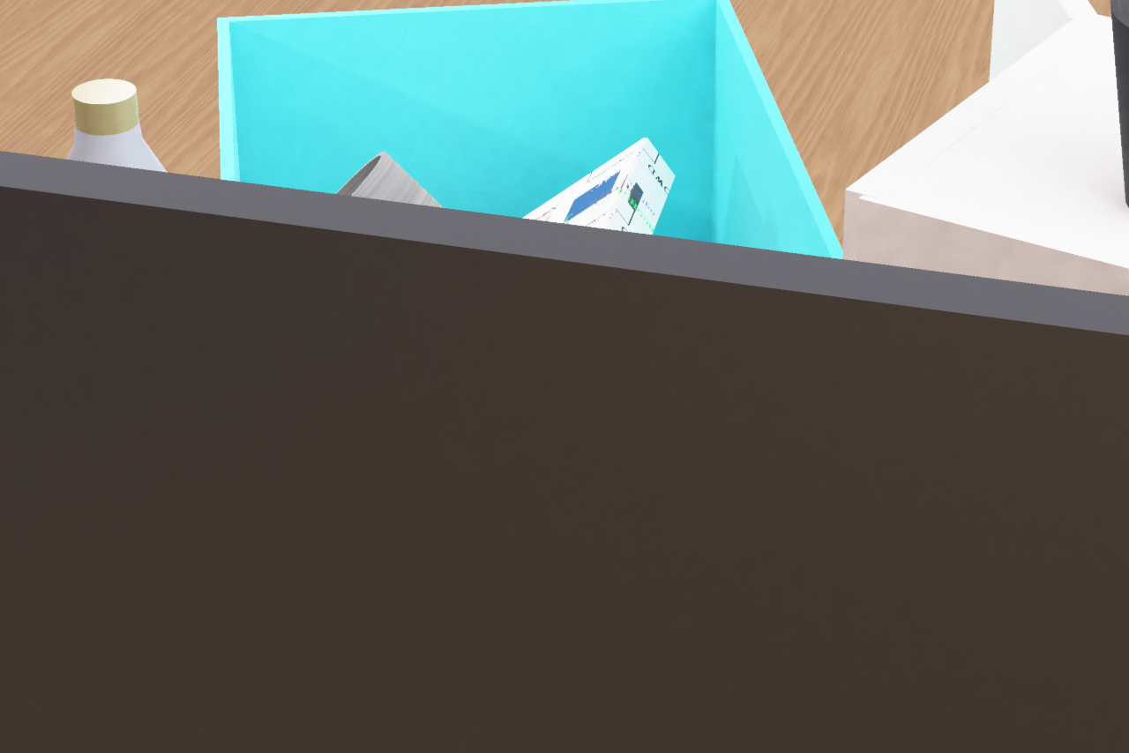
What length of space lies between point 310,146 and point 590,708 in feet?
3.214

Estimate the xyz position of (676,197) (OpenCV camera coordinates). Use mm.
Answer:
(69, -109, 1742)

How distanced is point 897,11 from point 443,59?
2480 mm

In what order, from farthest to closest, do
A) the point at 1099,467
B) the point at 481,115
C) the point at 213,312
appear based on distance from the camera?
1. the point at 481,115
2. the point at 213,312
3. the point at 1099,467

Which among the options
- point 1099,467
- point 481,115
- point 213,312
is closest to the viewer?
point 1099,467

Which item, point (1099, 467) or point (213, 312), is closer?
point (1099, 467)

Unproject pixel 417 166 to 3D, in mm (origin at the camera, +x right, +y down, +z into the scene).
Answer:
(-88, -126, 1712)

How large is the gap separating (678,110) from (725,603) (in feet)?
3.312

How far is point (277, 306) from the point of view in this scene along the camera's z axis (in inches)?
28.65

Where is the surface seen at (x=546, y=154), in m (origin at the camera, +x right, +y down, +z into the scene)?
(-0.011, -0.134, 1.718)

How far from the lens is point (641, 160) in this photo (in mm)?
1576

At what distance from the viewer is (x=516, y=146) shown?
1714 mm

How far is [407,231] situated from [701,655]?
0.442 ft

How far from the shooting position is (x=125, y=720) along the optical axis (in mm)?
810

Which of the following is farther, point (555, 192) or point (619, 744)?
point (555, 192)

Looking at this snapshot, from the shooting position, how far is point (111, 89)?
4.383ft

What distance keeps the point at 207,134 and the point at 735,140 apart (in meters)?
2.150

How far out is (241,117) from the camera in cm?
168.4

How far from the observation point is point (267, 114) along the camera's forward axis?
1.685m

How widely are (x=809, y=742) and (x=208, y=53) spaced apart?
130.21 inches

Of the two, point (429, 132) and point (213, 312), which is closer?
point (213, 312)

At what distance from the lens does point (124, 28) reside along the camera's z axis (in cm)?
403.8

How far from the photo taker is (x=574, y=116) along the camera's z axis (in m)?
1.708
